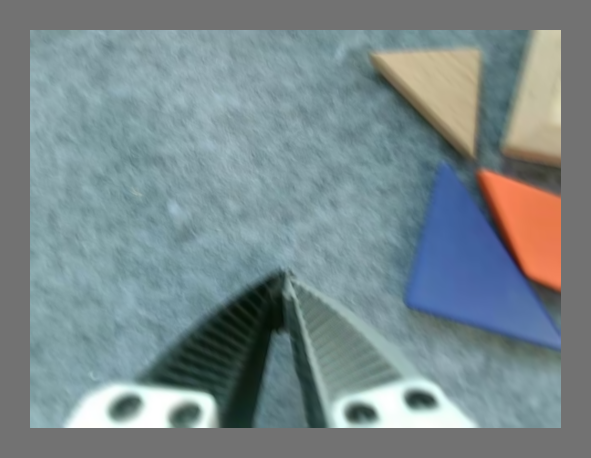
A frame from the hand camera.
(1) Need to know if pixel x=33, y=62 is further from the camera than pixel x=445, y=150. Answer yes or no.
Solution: yes
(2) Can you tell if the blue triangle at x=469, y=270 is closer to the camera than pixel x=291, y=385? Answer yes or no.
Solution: yes
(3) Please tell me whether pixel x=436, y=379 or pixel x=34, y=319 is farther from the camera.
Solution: pixel x=34, y=319
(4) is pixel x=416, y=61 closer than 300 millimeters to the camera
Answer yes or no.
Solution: yes
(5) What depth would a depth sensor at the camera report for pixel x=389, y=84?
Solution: 132 millimeters
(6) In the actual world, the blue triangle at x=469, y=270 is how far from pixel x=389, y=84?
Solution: 69 millimeters
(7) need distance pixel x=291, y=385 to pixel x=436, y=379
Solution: 50 millimeters
